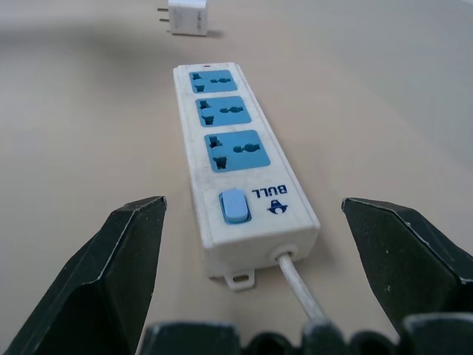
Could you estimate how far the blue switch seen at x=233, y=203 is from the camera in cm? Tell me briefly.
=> The depth of the blue switch seen at x=233, y=203 is 13.4 cm.
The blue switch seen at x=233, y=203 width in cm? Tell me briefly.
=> The estimated width of the blue switch seen at x=233, y=203 is 1.1 cm.
